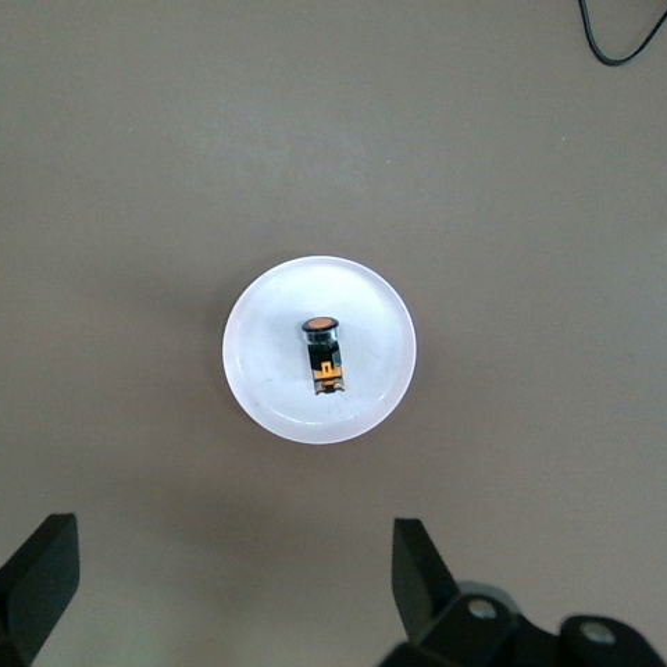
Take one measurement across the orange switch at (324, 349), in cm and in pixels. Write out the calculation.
Actual size ≈ 7.0 cm
Endpoints: (318, 317), (333, 391)
Size in the image = √((333 − 318)² + (391 − 317)²) = 76 px
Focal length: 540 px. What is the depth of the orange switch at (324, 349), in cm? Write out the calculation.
Distance = focal length × actual size ÷ size in the image = 540 × 7.0 ÷ 76 = 49.7 cm
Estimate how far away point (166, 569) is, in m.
0.583
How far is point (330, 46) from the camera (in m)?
0.476
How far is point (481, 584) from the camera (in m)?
0.577
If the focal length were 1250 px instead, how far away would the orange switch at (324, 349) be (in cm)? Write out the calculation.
Distance = focal length × actual size ÷ size in the image = 1250 × 7.0 ÷ 76 = 115.1 cm
